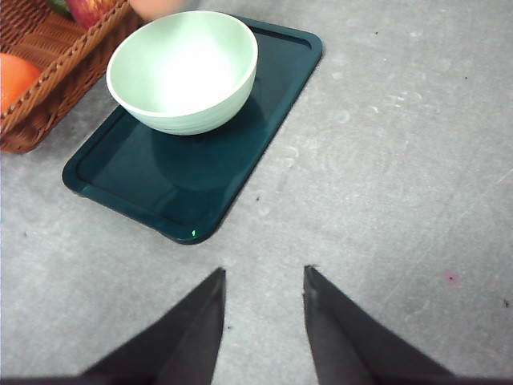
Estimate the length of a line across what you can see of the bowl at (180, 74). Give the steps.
Actual span ≈ 12.7 cm
Opposite edges: (107, 72), (255, 72)
Apparent span = 255 - 107 = 148 px
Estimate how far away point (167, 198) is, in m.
0.32
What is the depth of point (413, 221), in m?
0.29
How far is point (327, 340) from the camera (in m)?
0.09
